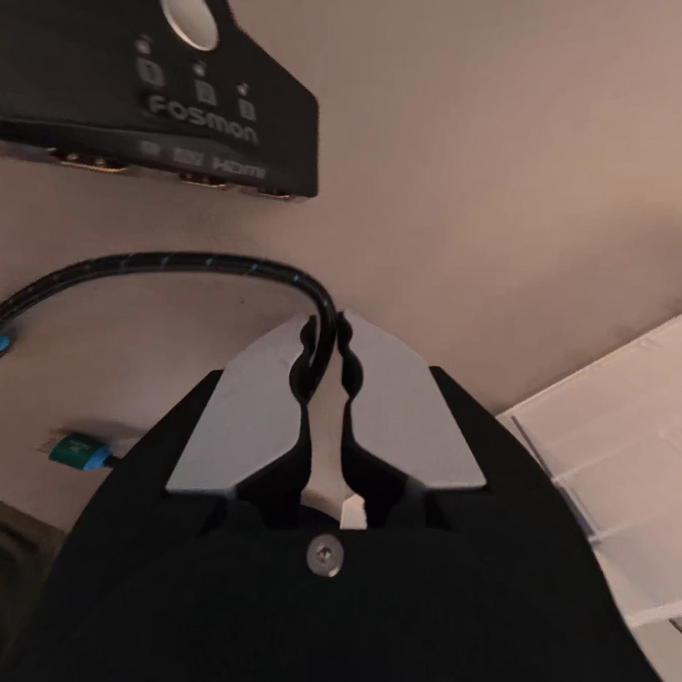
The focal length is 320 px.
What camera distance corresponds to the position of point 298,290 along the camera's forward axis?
0.517ft

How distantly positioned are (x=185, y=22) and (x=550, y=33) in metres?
0.120

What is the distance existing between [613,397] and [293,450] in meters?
0.158

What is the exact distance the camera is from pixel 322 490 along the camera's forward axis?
0.230m

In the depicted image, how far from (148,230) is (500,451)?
0.545ft

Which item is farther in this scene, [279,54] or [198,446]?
[279,54]

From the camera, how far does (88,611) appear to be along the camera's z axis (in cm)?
4.7

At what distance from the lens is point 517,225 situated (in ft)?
0.462

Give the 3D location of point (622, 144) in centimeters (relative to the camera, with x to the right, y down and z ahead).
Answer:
(11.0, -7.7, 12.6)

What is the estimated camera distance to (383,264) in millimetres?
151

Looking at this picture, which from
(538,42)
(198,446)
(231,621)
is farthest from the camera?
(538,42)

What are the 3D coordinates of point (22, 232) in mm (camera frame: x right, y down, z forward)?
(-155, -53, 147)

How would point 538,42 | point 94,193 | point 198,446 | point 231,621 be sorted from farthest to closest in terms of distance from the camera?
1. point 94,193
2. point 538,42
3. point 198,446
4. point 231,621

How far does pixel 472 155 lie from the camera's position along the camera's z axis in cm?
12.9

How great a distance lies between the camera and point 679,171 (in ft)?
0.425

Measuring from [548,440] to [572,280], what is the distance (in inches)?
3.03

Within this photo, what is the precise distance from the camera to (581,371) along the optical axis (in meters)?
0.173

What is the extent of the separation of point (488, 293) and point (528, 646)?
13.8 cm

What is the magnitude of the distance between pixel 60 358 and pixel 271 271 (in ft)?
0.479

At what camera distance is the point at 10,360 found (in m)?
0.183

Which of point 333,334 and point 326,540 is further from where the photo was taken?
point 333,334

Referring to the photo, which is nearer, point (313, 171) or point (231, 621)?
point (231, 621)

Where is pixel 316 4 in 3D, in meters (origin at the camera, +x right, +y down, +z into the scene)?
(-0.009, -0.117, 0.108)
